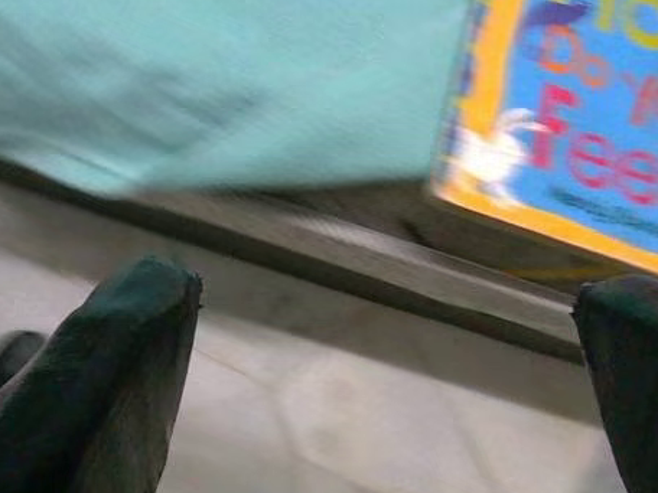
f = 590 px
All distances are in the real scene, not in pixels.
The distance from the spot at pixel (183,273) to the spot at pixel (414,378) is 24.2 inches.
Straight-line distance, the spot at pixel (387,45) to the spot at pixel (192,85): 3.3 inches.
From the viewpoint of this photo, the spot at pixel (414,378) is 26.6 inches away.
The spot at pixel (411,103) lies at roughly 9.9 inches from the camera.
Given the spot at pixel (192,85) and the spot at pixel (183,273), the farther one from the lens is the spot at pixel (192,85).
The distance between the camera and the spot at pixel (49,82) comes out to 9.5 inches.
As the crow flies, the spot at pixel (411,103) to the spot at pixel (121,71) is 4.7 inches.
Seen from the camera, the spot at pixel (121,71) lies at a depth of 9.5 inches.
